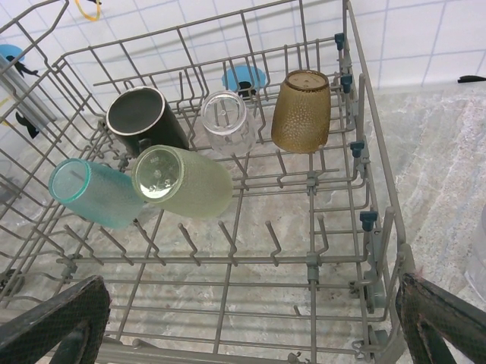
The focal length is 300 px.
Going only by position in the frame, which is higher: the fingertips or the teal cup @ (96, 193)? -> The teal cup @ (96, 193)
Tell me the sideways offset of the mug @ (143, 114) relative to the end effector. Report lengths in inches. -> 5.3 in left
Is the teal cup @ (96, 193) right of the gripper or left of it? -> Left
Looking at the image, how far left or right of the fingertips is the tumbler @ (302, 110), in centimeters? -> 5.8 cm right
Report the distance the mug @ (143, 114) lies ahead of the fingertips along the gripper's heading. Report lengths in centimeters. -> Around 30.3 cm
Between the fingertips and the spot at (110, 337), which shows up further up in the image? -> The fingertips
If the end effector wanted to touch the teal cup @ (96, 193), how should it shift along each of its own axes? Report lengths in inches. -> 7.0 in left, 3.5 in down, 9.0 in forward
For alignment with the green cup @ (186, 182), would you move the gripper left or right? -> Left
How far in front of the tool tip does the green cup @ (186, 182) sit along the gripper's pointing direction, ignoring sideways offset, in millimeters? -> Around 188 mm
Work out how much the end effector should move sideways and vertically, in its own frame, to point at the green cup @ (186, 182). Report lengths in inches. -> 2.4 in left, 2.1 in down
